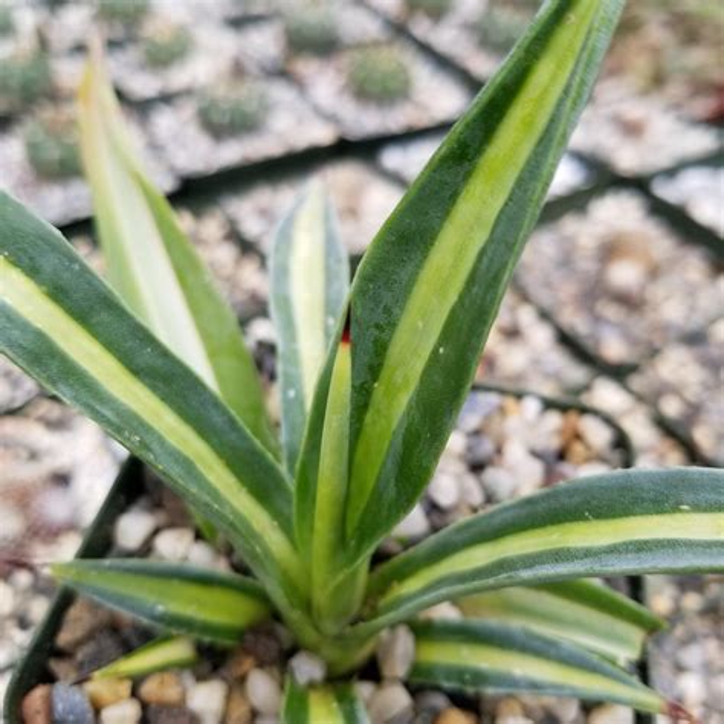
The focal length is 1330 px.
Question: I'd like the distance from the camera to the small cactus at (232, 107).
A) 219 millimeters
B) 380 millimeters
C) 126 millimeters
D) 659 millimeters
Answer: B

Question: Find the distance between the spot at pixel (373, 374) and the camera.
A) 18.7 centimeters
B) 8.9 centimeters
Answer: A

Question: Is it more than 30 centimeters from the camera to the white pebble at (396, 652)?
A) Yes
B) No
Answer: B

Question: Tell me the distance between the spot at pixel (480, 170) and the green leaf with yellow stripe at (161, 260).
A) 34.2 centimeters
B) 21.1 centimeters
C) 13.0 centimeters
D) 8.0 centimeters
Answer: D

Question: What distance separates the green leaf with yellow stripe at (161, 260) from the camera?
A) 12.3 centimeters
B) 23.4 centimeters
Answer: B

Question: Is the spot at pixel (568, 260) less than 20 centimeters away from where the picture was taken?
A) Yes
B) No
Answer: B

